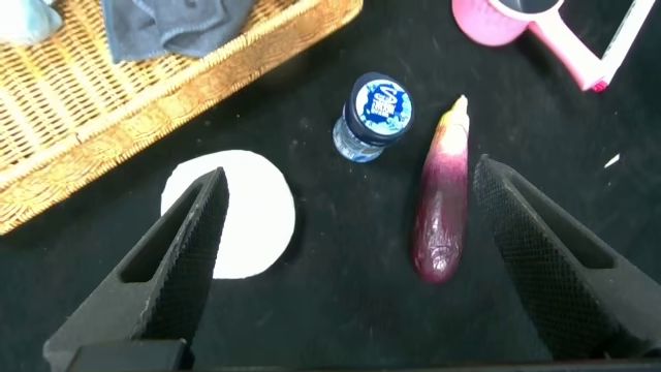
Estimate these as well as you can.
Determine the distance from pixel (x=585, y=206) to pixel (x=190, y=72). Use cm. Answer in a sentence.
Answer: The distance from pixel (x=585, y=206) to pixel (x=190, y=72) is 37.3 cm.
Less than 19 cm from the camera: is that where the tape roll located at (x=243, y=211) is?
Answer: No
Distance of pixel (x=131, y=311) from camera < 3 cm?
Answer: No
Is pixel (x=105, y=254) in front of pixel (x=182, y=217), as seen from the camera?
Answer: No
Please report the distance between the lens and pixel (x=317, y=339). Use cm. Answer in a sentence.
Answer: Seen from the camera, pixel (x=317, y=339) lies at a depth of 27.7 cm.
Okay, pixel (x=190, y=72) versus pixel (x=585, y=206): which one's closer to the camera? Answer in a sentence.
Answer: Pixel (x=190, y=72) and pixel (x=585, y=206) differ in depth, and the closer of them is pixel (x=190, y=72).
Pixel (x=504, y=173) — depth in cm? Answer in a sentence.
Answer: Judging by eye, pixel (x=504, y=173) is 10.5 cm from the camera.
